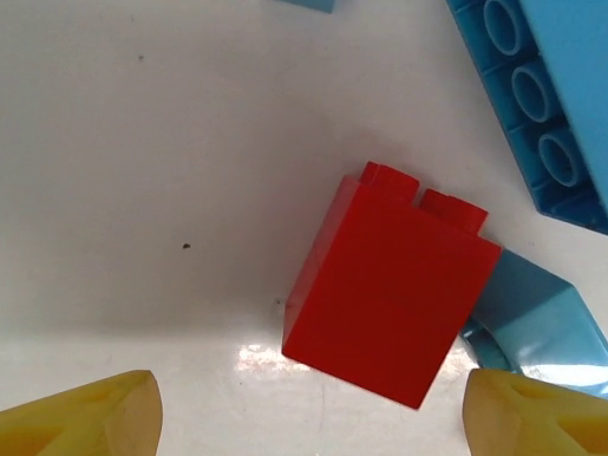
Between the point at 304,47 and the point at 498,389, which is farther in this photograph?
the point at 304,47

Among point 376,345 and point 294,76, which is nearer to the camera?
point 376,345

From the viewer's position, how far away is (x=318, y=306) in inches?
3.64

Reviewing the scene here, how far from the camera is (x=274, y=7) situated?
0.363 ft

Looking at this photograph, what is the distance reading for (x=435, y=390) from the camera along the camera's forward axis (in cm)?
13.0

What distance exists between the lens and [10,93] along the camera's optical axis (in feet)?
0.374

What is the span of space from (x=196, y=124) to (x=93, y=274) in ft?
0.159

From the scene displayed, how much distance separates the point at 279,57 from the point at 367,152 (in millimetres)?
32

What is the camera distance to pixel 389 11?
11.1 centimetres

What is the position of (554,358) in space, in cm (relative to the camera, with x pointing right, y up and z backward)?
(5.1, -2.7, -9.4)

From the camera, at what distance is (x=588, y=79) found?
0.276 feet

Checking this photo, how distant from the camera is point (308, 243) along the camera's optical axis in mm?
121

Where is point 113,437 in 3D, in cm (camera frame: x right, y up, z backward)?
(-3.0, -3.4, -7.4)

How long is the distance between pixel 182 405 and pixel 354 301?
6.8 cm

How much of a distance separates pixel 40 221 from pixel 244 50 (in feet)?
0.225

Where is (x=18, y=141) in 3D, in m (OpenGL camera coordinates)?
(-0.072, 0.022, -0.116)

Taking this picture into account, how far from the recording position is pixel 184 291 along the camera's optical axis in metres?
0.124

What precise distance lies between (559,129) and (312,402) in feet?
0.303

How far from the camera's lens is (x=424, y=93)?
0.115 m

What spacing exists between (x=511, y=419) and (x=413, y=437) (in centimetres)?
6.5
